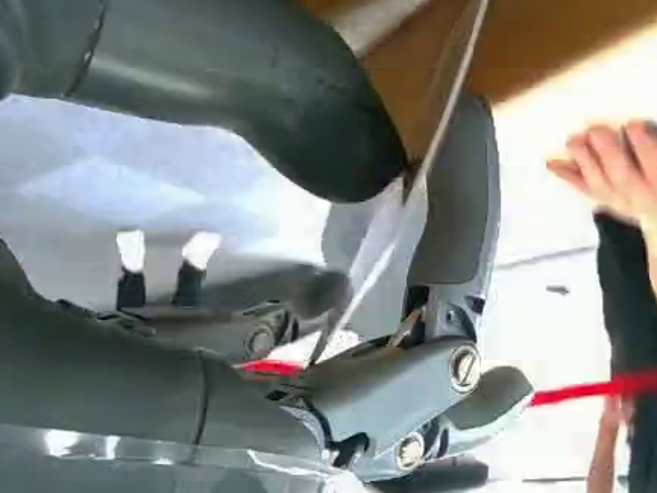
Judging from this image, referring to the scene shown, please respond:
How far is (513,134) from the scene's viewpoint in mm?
476

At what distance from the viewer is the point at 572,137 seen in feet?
1.574

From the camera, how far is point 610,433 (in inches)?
59.62

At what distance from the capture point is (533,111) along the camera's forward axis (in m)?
0.444

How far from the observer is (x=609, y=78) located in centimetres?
40.5

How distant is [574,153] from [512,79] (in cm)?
10.2

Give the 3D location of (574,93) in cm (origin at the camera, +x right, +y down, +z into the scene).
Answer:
(16.6, -10.3, 42.1)

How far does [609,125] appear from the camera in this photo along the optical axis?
0.463 m

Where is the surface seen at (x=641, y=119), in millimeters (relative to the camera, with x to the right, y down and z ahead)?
(229, -94, 453)

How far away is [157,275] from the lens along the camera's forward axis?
11.393 feet

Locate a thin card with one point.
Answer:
(455,62)

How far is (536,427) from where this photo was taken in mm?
3632
